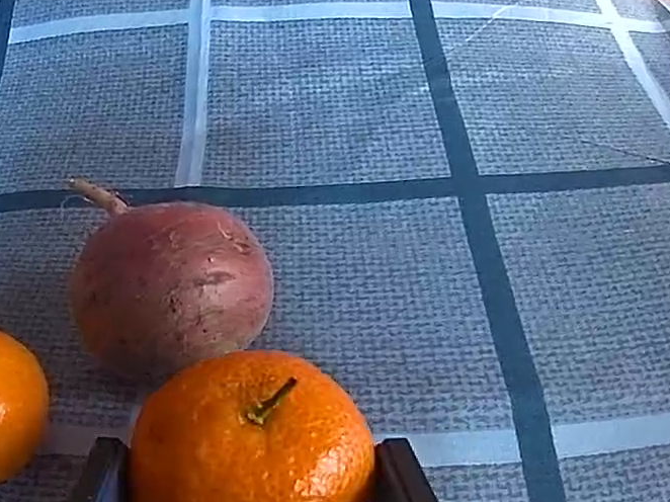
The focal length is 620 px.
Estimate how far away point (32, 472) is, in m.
0.151
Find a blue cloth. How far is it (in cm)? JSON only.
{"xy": [594, 306], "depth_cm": 17.4}
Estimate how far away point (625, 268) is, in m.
0.179
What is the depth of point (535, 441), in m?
0.149
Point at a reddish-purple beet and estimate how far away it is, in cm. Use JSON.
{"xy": [174, 290], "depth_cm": 14.4}
